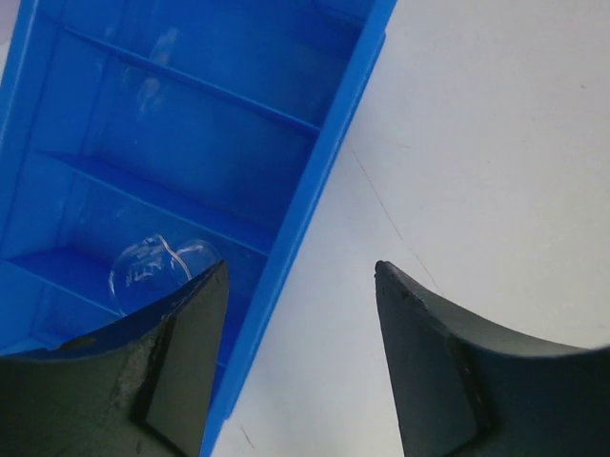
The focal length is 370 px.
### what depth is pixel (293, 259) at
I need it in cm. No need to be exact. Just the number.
29

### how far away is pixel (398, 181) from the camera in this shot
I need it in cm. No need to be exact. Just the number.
27

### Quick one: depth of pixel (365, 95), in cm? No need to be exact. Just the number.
27

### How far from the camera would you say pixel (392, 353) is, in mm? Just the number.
125

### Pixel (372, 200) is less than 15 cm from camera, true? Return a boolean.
false

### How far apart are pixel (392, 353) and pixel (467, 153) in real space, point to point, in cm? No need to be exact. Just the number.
19

